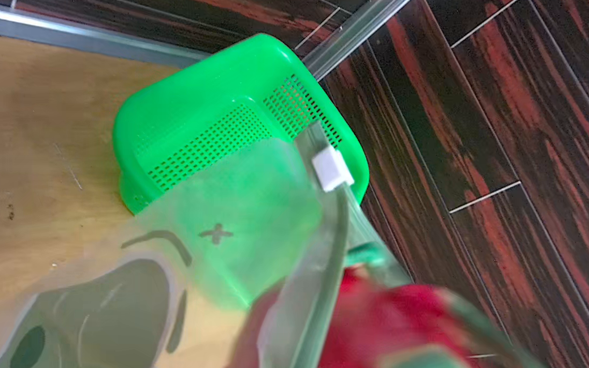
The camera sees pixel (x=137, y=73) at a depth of 46cm.
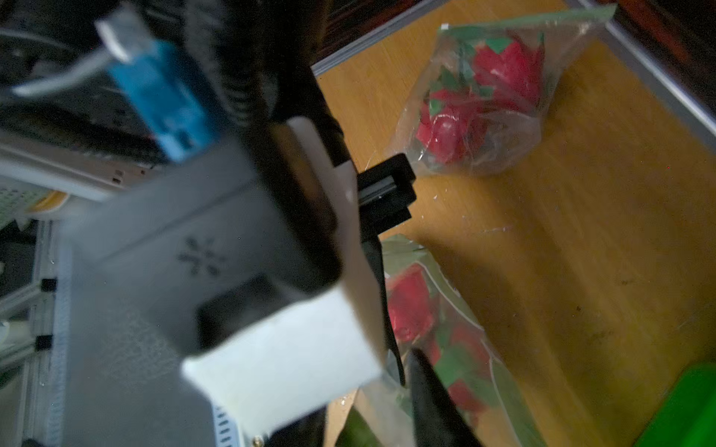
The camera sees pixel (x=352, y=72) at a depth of 54cm.
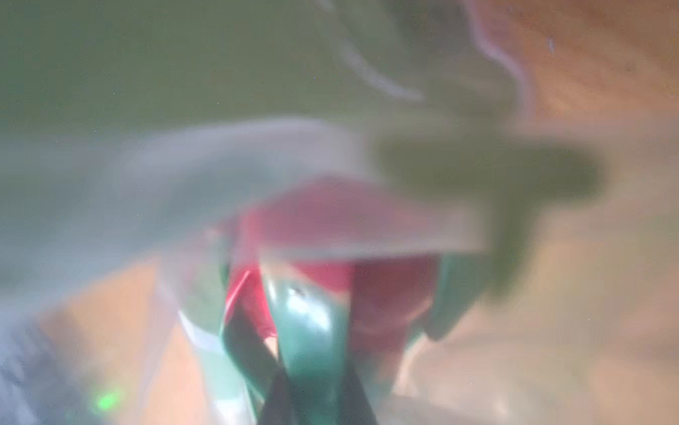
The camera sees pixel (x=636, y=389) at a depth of 21cm.
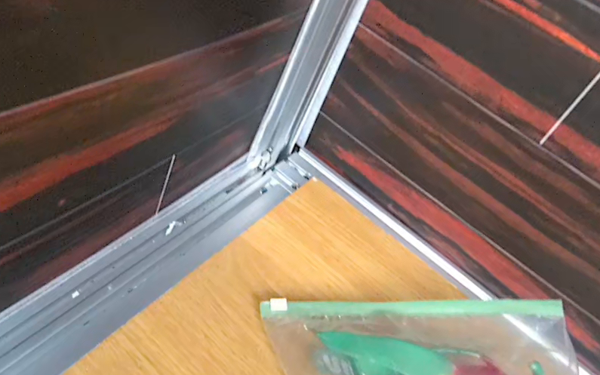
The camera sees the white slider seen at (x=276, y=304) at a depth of 43cm.
